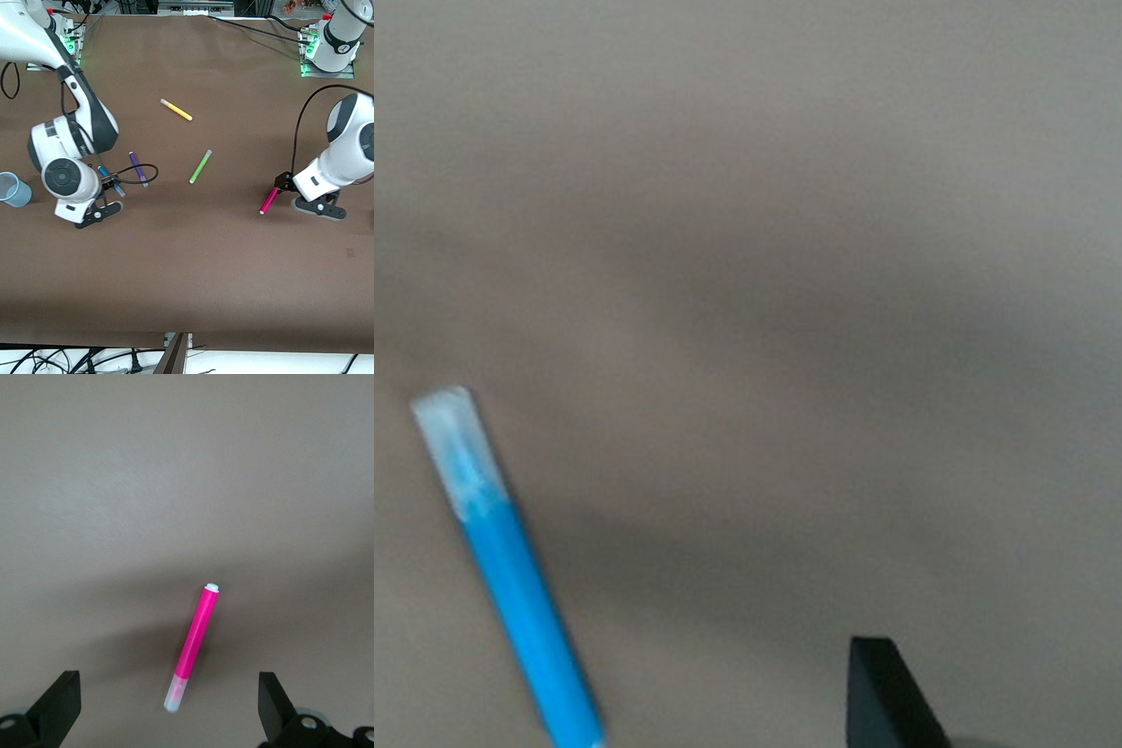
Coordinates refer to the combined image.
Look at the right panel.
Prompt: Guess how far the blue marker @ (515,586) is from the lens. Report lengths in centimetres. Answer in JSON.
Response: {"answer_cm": 24.9}

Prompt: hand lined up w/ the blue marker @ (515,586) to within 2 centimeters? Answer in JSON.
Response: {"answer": false}

